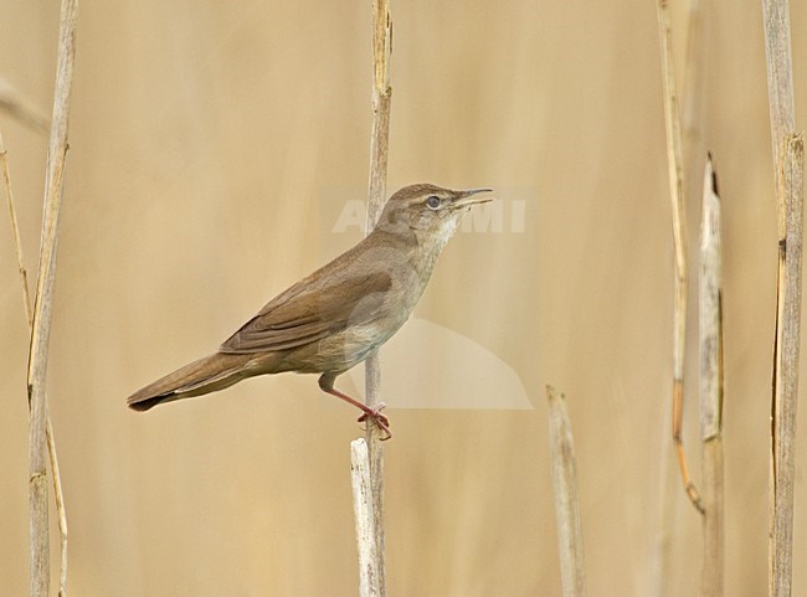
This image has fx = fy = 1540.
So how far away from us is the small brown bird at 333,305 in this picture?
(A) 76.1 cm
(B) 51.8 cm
B
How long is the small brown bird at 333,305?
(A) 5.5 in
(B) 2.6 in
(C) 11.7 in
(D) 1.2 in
A
